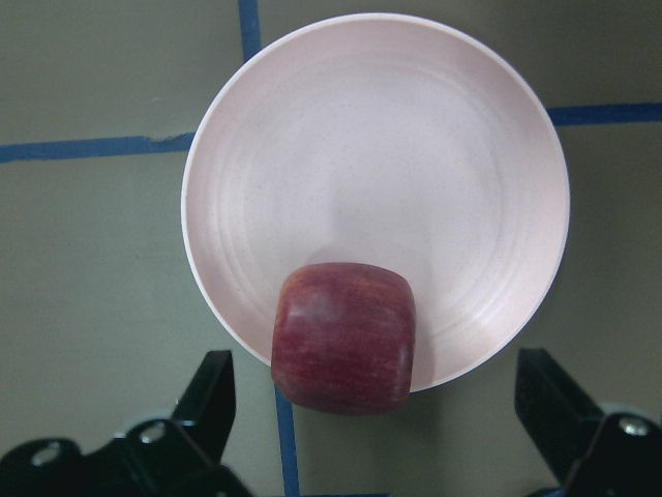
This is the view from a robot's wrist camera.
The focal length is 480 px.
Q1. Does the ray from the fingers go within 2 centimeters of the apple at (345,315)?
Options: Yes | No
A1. Yes

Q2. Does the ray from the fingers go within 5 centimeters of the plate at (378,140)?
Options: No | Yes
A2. No

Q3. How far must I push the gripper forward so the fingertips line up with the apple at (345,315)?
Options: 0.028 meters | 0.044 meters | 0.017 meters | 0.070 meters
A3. 0.044 meters

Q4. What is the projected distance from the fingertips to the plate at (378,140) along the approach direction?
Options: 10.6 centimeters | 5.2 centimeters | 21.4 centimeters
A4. 10.6 centimeters

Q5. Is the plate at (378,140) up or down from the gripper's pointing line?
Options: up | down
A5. up

